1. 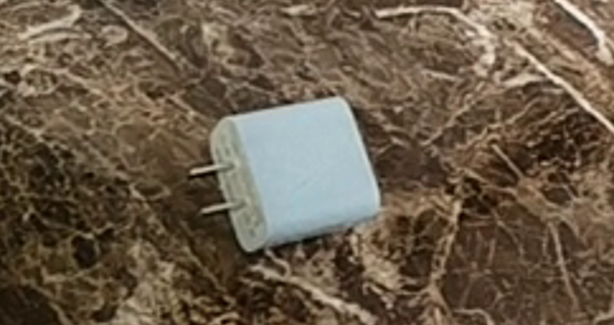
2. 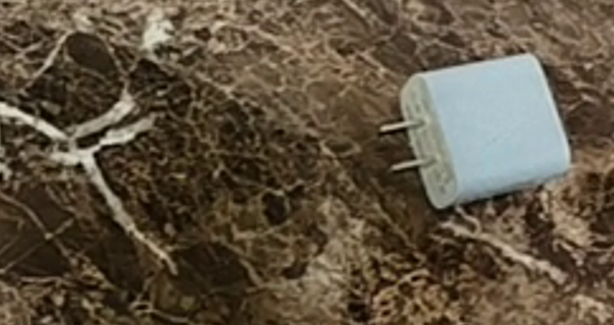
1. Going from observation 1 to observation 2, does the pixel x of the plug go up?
yes
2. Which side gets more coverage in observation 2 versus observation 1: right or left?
left
